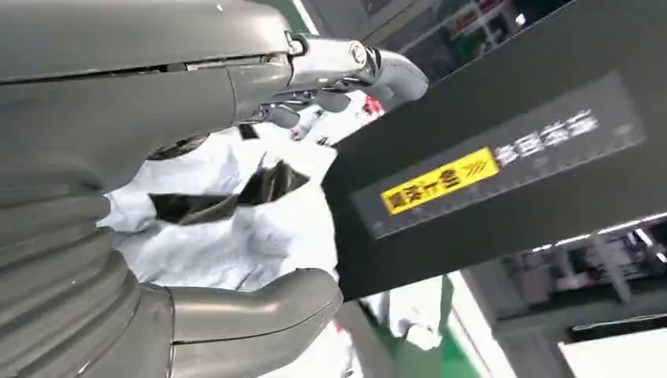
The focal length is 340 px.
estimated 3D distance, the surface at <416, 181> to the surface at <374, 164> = 3.8 centimeters.
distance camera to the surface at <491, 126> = 24.0 centimeters.
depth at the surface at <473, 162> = 25.3 centimeters.
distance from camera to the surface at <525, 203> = 24.8 centimeters.
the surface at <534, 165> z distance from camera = 23.7 centimeters.
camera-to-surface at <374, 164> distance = 28.7 centimeters.
